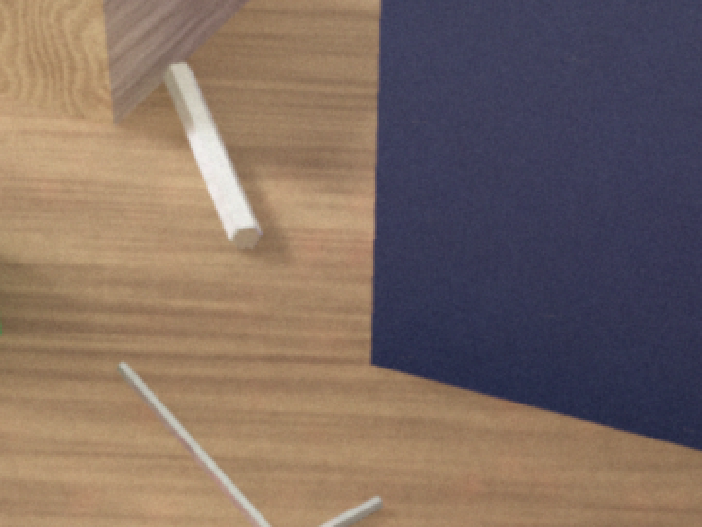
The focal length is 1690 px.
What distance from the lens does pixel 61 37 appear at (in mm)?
490

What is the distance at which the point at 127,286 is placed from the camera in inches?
17.54

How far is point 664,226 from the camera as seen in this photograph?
0.36 meters

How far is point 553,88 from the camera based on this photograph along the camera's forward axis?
1.162 ft

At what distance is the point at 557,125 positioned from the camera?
14.15 inches

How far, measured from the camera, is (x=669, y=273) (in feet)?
1.22

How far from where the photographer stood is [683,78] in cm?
34.1
